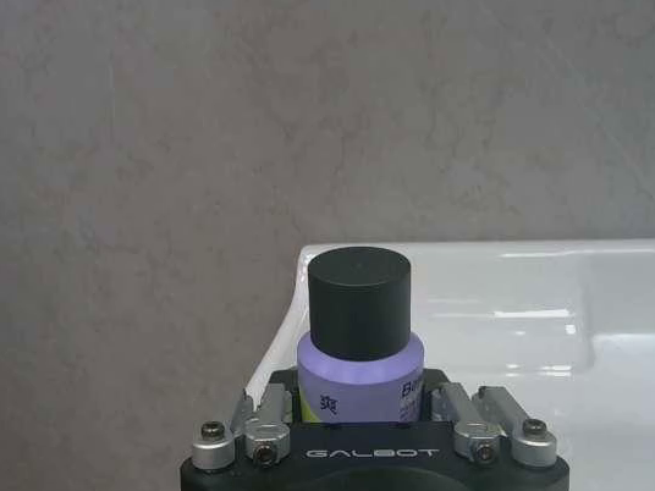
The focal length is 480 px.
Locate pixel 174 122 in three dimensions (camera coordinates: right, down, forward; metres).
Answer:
(-0.124, -0.099, 0.394)

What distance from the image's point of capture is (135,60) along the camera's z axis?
38.4 cm

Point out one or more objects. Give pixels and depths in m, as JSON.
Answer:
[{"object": "black cap", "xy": [361, 343], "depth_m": 0.158}]

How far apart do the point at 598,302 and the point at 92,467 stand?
0.545 metres

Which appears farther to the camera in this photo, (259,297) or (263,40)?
(259,297)

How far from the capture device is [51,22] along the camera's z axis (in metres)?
0.386

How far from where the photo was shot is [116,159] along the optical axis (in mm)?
411

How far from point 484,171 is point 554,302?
0.356 ft

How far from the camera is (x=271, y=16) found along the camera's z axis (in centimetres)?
35.7

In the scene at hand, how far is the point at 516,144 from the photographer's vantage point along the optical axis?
353 millimetres

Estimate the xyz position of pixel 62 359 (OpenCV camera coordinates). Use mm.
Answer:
(-274, 118, 489)

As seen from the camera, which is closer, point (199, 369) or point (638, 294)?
point (638, 294)

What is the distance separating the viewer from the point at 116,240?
43.5 centimetres

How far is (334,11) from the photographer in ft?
1.146

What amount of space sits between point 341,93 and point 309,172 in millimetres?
65

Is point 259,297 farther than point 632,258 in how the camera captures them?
Yes

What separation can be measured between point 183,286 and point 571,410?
32.6 cm

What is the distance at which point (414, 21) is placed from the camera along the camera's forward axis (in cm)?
34.2
